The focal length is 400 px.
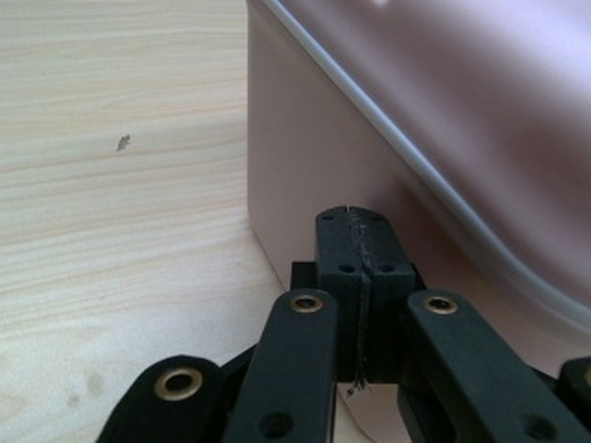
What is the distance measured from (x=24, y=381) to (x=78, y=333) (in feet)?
0.082

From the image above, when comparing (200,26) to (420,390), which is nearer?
(420,390)

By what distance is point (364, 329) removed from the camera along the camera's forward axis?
3.24 inches

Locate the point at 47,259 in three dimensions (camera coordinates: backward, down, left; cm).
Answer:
(-20.1, 1.9, 12.1)

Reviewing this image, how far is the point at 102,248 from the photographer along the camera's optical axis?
208 mm

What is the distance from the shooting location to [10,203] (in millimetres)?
219

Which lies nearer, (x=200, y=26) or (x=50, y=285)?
(x=50, y=285)

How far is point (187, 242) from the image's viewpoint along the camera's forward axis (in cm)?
21.5

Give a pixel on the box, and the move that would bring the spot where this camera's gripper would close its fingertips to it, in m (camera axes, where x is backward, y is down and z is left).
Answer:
[311, 155], offset (-0.023, -0.030, 0.010)

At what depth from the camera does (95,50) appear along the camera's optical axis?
316 millimetres

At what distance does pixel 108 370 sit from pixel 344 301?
0.134m

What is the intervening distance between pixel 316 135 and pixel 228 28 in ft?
0.948

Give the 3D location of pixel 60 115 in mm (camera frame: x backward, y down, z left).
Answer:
(-267, -69, 152)

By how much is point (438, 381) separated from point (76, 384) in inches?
6.27

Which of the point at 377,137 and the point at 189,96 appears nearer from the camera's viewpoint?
the point at 377,137

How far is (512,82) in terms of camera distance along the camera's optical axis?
6.7 cm

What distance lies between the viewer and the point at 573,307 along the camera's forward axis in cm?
6.7

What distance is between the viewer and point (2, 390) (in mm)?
163
